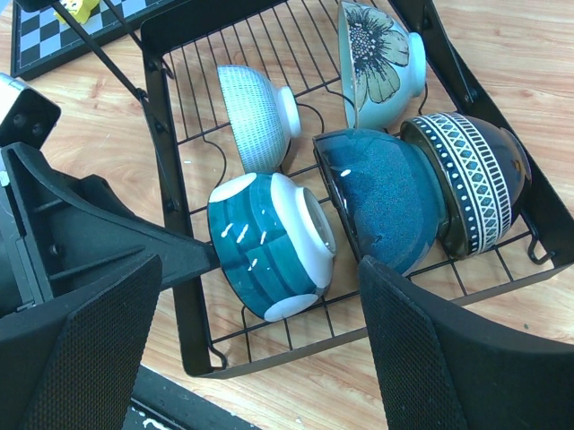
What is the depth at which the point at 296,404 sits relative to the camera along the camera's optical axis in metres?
0.32

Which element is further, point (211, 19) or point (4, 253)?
point (211, 19)

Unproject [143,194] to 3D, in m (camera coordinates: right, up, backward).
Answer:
(-0.166, 0.023, -0.437)

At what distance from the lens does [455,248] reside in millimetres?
271

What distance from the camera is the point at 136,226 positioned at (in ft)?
0.68

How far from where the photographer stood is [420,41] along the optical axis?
1.018 feet

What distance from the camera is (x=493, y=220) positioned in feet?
0.81

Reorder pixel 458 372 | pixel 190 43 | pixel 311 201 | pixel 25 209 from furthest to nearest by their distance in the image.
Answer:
pixel 190 43
pixel 311 201
pixel 25 209
pixel 458 372

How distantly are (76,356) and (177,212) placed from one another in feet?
0.91

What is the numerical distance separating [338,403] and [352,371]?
0.03 meters

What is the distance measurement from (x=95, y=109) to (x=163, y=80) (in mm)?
119

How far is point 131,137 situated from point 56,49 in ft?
0.72

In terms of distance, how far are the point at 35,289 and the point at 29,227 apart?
0.104 ft

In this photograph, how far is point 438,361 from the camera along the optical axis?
0.08 meters

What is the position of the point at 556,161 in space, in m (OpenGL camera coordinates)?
(0.236, 0.047, -0.344)

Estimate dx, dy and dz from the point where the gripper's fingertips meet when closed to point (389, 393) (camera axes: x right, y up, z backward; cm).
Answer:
(4.0, -3.2, 3.8)

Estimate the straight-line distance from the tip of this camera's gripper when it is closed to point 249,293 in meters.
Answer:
0.11

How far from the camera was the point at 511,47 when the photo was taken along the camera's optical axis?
0.40 metres

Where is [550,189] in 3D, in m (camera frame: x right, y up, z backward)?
(0.180, 0.018, -0.268)

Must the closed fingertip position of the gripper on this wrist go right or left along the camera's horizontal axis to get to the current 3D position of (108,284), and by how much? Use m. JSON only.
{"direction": "left", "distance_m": 0.040}

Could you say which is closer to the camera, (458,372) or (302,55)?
(458,372)

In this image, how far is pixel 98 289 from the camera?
102mm

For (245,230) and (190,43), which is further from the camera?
(190,43)

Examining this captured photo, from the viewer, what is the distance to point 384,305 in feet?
0.38

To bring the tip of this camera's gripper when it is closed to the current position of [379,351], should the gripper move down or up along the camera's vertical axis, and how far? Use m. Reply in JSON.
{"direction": "down", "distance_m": 0.024}

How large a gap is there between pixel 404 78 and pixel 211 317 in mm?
268

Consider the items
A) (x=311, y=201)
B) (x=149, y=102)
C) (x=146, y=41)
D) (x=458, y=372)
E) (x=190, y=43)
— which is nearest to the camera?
(x=458, y=372)
